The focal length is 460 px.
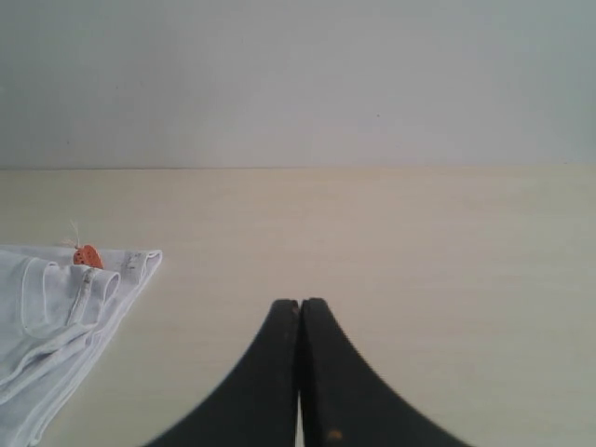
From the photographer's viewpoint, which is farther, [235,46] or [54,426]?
[235,46]

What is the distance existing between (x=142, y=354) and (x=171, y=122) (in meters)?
0.368

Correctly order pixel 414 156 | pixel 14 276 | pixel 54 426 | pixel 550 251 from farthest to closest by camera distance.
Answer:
pixel 414 156 > pixel 550 251 > pixel 14 276 > pixel 54 426

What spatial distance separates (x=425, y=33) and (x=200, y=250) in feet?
1.232

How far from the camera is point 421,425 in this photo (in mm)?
66

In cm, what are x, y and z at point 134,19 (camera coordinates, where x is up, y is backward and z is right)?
(22.3, -55.2, -19.3)

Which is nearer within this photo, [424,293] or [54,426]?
[54,426]

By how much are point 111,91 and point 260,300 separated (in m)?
0.372

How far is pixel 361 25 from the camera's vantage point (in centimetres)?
56.0

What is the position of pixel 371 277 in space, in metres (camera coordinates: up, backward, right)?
(-0.069, -0.443, 0.072)

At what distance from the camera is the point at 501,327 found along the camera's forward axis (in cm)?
39.8

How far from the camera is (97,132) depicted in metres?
0.641

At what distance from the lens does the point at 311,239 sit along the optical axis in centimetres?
49.6

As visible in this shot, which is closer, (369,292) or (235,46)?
(369,292)

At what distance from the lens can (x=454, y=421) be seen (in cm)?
31.7

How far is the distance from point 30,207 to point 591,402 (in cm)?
58.2

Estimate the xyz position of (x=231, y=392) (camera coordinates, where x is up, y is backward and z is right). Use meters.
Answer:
(-0.030, -0.075, -0.011)

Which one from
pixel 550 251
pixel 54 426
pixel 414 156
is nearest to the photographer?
pixel 54 426

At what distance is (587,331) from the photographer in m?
0.399

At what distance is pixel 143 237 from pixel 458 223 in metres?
0.356

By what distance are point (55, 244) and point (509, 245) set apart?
48.9cm

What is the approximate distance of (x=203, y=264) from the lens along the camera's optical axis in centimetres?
45.3

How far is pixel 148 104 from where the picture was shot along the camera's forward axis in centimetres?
61.8
